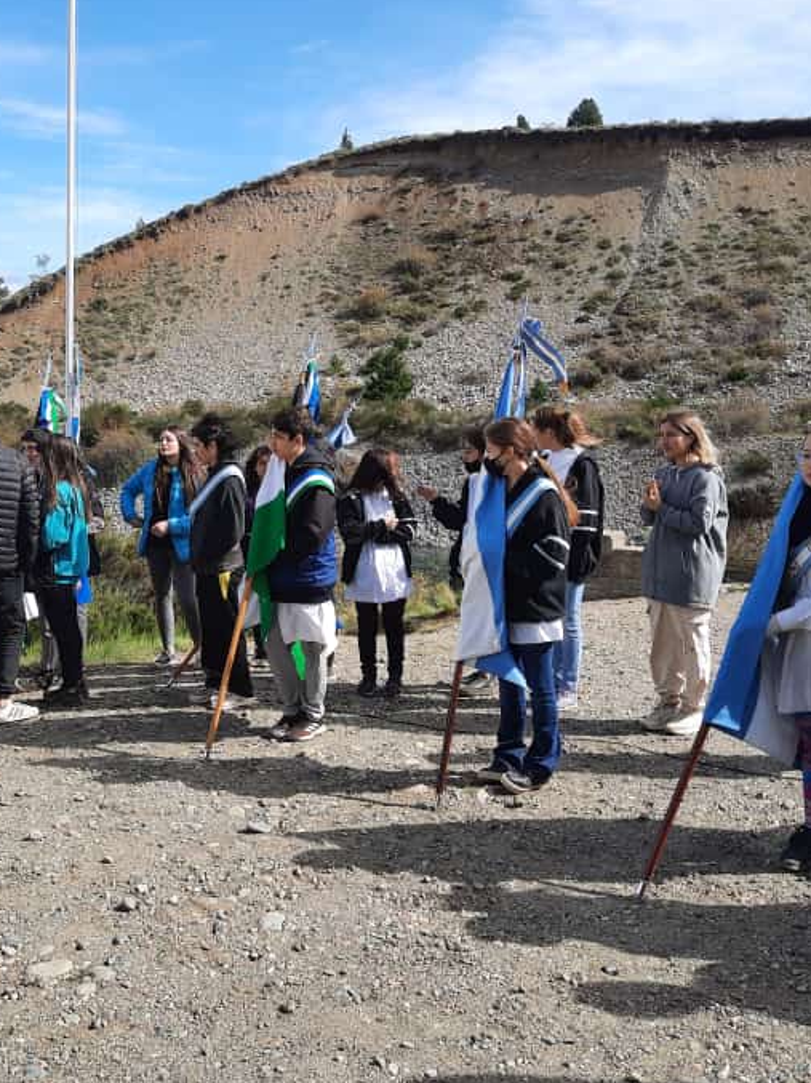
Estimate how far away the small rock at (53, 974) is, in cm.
399.0
